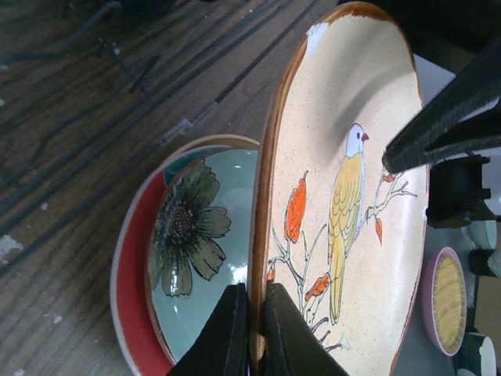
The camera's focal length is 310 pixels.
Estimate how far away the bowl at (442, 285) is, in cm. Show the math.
Actual size ≈ 19.1 cm
Edge pixels: (439, 251), (449, 356)
Size in the image = sqrt((449 - 439)^2 + (356 - 251)^2) = 105 px
Depth = focal length * actual size / size in the image = 310 * 19.1 / 105 = 56.4 cm
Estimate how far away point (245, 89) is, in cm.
32.9
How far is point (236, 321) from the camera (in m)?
0.067
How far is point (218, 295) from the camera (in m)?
0.241
